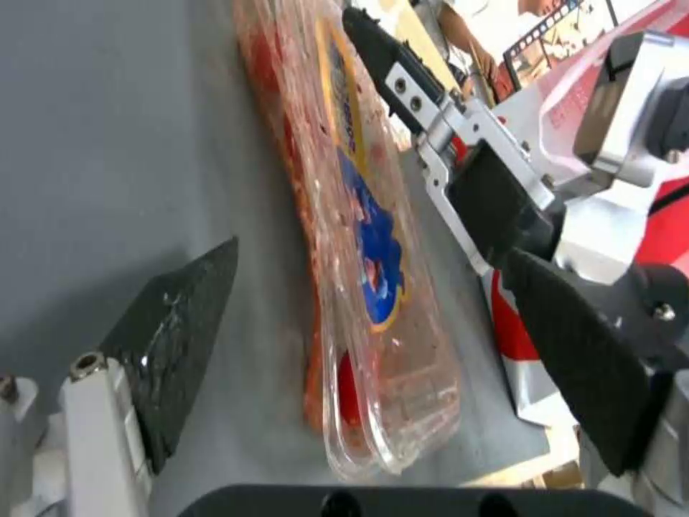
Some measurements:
Q1. What's the depth to the surface at <232, 367>? A rough figure will do.
A1. About 123 mm.

Q2. Of the surface at <380, 177> and the surface at <565, 152>, is the latter farther from the camera? Yes or no?
A2. Yes.

Q3. Kindly provide the distance between the surface at <389, 225> and the surface at <258, 259>. A rough figure will do.
A3. About 78 mm.

Q4. how far the surface at <151, 168> from the surface at <380, 177>
A rough figure will do.
A4. About 121 mm.

Q5. At what distance from the camera does the surface at <151, 168> appear? A rough figure will do.
A5. About 122 mm.

Q6. Looking at this photo, what's the depth of the surface at <621, 113>? A rough figure will do.
A6. About 140 mm.

Q7. Which one is closer to the lens, the surface at <389, 225> or the surface at <258, 259>, in this image?
A7. The surface at <258, 259>.

